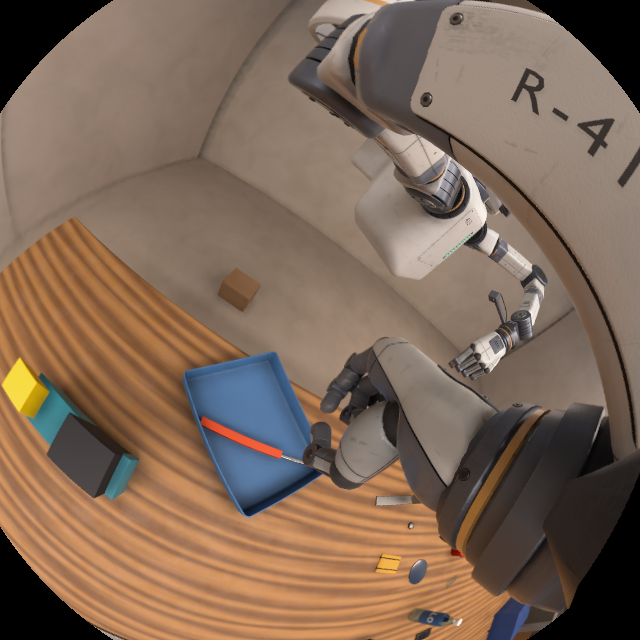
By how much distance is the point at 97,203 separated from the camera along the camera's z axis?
1.130 m

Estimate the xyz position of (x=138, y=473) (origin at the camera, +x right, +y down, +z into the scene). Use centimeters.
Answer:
(-32.6, 27.5, 25.3)

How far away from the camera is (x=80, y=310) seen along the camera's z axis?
1.028ft

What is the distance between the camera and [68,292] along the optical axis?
0.992ft

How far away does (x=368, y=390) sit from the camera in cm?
16.6

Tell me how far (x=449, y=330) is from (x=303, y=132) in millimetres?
3535

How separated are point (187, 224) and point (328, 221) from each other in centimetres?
172.1

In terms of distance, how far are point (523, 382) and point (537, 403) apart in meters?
0.490

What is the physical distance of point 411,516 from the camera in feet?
1.610

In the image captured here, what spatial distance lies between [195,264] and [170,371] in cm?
135.4

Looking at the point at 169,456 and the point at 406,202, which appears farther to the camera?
the point at 406,202

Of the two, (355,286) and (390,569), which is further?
(355,286)

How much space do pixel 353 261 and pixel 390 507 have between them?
2.745 metres

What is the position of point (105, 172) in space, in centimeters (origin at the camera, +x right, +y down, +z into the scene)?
(-196.7, -135.3, 111.6)

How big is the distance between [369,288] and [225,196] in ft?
6.599

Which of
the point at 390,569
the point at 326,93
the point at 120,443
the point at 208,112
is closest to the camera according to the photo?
the point at 326,93

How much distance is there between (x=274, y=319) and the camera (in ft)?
5.435

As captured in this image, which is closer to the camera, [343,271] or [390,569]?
[390,569]

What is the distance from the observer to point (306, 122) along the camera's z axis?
192.9cm

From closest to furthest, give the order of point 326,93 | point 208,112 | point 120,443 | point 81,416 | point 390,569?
point 326,93, point 81,416, point 120,443, point 390,569, point 208,112

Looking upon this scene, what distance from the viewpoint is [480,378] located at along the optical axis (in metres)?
3.497

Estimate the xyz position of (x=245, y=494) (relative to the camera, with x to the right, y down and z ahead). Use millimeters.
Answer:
(-146, 343, 344)

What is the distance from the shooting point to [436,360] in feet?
9.179
